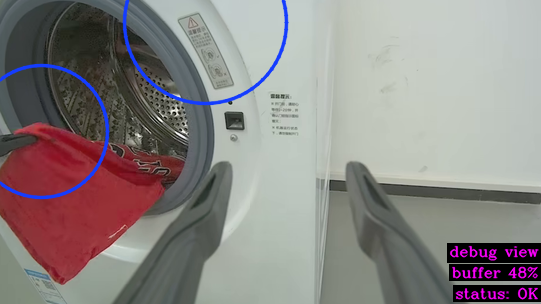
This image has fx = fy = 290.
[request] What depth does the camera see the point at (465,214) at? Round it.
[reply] 86 centimeters
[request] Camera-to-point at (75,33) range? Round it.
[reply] 63 centimeters
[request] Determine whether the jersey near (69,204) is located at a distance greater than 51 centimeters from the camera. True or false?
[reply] false
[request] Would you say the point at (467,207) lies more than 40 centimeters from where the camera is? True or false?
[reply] true
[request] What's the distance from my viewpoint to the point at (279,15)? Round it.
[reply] 26 centimeters
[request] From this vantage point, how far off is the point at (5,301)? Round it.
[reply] 69 centimeters
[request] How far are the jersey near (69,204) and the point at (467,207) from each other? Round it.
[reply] 103 centimeters
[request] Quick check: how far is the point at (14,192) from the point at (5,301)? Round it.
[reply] 65 centimeters
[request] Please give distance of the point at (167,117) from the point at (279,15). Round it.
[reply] 64 centimeters
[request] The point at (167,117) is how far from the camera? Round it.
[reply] 83 centimeters
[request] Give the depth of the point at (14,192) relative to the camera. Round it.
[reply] 29 centimeters
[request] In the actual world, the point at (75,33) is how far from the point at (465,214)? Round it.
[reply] 114 centimeters
